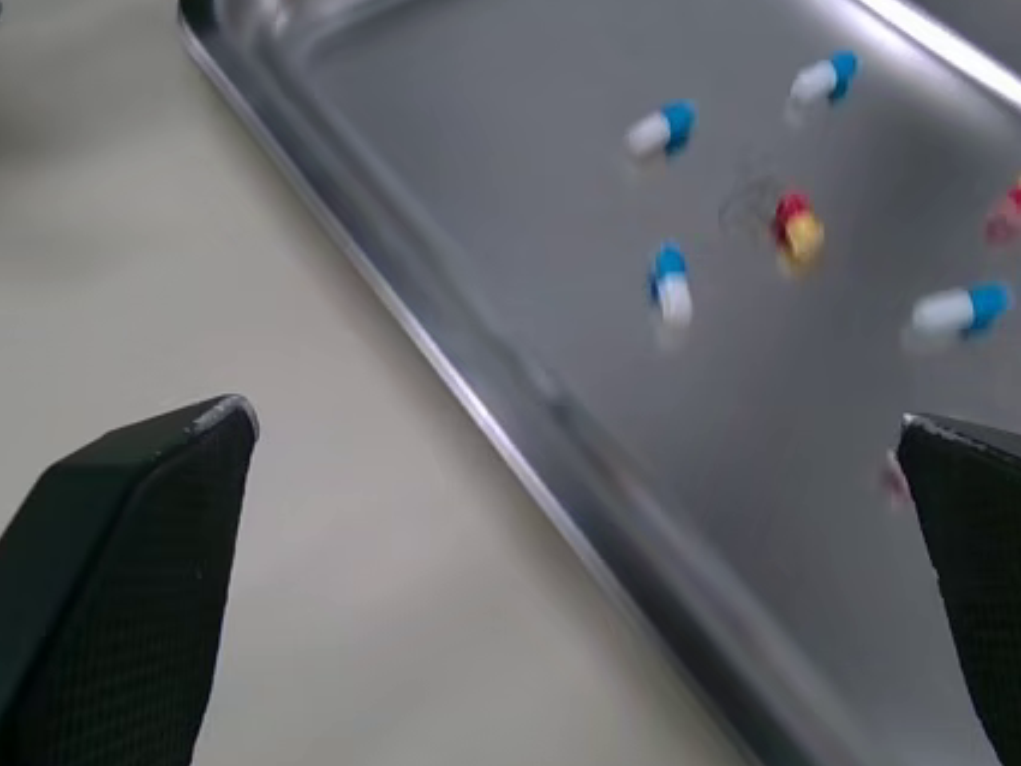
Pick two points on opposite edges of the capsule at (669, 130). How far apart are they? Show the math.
Physical span ≈ 2.0 cm
Opposite edges: (628, 153), (696, 116)
Apparent span = √((696 - 628)² + (153 - 116)²) = 77 px
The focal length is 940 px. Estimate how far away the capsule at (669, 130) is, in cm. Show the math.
Depth = focal length · physical span / apparent span = 940 · 2.0 / 77 = 24.4 cm
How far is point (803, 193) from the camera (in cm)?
23.8
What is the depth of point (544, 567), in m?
0.186
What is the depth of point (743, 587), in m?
0.181
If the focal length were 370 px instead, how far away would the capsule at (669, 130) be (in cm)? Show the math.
Depth = focal length · physical span / apparent span = 370 · 2.0 / 77 = 9.6 cm
